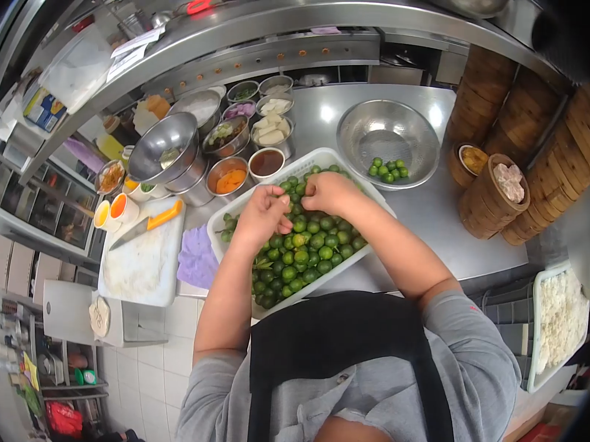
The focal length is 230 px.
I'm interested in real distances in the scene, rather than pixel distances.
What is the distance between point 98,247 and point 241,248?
1533 millimetres

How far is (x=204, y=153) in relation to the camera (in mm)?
571

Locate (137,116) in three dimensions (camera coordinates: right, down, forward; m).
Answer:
(-0.508, -0.355, 0.556)

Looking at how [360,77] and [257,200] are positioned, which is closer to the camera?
[257,200]

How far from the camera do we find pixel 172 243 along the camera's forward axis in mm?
583

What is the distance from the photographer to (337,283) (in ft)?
1.662

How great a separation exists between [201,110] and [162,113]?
13.5cm

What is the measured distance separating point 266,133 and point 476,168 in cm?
60.1

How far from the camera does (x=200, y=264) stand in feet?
1.844

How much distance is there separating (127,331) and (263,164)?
1.856 m

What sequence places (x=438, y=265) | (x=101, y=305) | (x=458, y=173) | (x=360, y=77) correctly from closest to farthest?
(x=438, y=265) → (x=458, y=173) → (x=101, y=305) → (x=360, y=77)

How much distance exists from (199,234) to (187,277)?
4.94 inches

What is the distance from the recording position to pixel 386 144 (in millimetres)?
562

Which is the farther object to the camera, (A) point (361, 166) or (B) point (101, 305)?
(B) point (101, 305)

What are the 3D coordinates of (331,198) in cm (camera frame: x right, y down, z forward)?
(6.0, -3.7, 36.8)

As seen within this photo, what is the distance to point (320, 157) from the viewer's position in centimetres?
52.9

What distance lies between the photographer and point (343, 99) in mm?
1575

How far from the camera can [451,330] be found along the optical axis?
19.0 cm

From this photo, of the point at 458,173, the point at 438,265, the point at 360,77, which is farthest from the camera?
the point at 360,77

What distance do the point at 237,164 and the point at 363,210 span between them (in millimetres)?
396

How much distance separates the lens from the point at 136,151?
48.4cm

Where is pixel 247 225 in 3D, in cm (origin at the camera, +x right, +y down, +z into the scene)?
(-7.1, 0.7, 33.2)

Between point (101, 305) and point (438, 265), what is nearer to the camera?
point (438, 265)
